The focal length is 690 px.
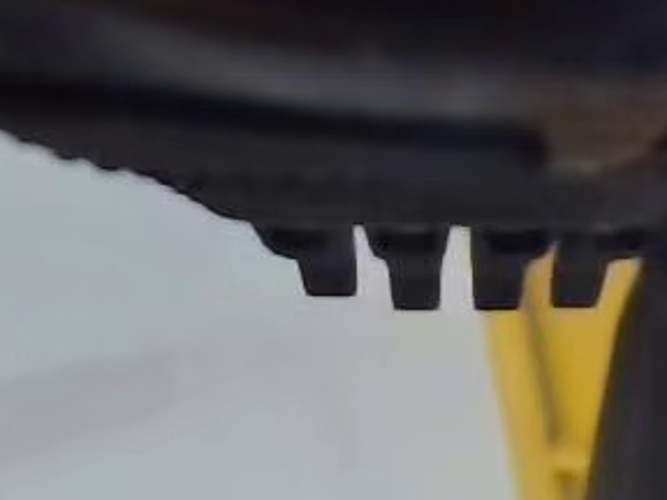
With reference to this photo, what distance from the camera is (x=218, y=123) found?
0.06 metres

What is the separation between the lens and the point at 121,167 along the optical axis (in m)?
0.07

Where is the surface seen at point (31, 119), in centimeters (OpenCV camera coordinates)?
(-2.4, -1.0, 6.3)

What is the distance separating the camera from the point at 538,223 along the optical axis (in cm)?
6.9

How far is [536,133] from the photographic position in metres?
0.05

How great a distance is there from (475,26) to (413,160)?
0.042 ft

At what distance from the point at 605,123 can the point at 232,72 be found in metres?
0.03

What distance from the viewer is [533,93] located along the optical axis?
1.99 inches

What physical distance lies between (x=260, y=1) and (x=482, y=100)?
1.6cm

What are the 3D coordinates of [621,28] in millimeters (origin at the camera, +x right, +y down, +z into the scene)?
(20, -15, 48)

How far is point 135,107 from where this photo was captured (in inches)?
2.35

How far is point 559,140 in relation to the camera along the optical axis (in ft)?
0.18

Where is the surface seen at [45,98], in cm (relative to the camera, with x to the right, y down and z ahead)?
(-2.2, -1.1, 6.0)

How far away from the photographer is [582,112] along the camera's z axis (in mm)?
52

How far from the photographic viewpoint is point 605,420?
0.209 feet
